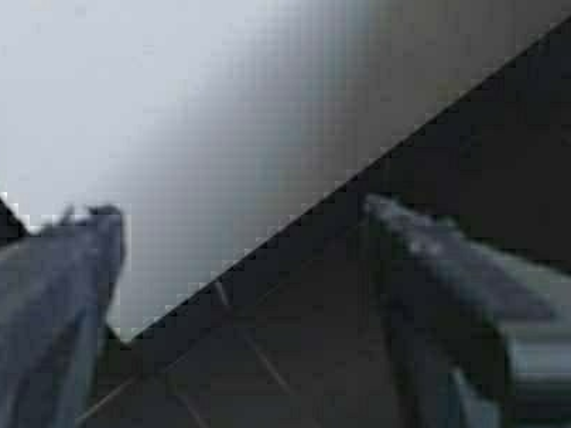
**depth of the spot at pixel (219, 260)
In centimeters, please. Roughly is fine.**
That's 105 centimeters.

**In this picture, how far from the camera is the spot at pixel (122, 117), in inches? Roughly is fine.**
Approximately 28 inches.

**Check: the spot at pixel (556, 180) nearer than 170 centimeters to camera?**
yes

